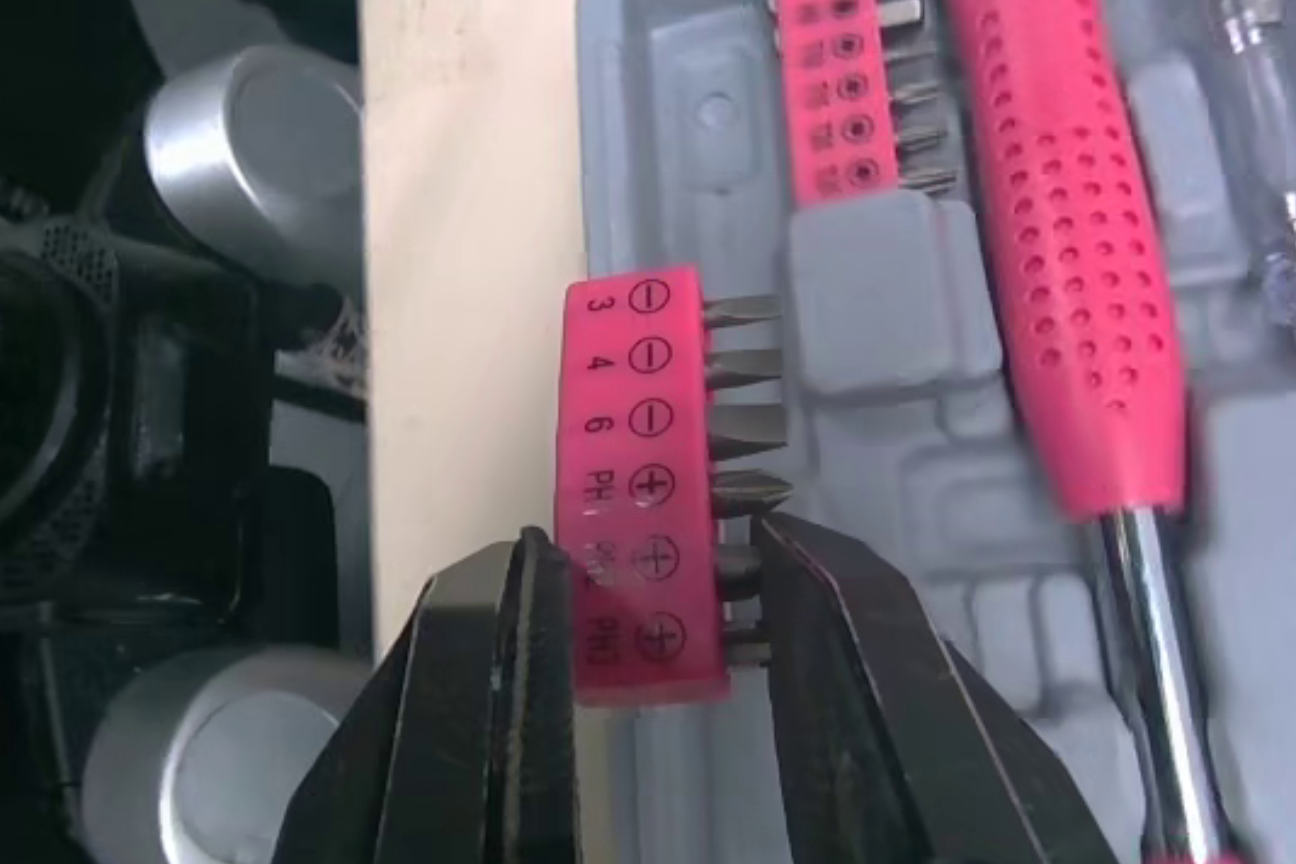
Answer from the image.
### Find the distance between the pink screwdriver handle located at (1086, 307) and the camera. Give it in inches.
5.1

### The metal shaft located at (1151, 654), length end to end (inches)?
1.7

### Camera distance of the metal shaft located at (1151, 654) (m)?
0.121

